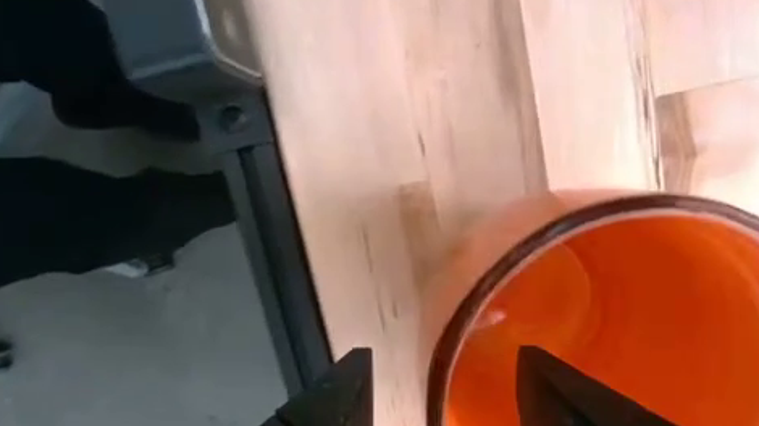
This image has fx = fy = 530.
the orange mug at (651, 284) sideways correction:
right: 2.7in
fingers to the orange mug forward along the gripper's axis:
2.3in
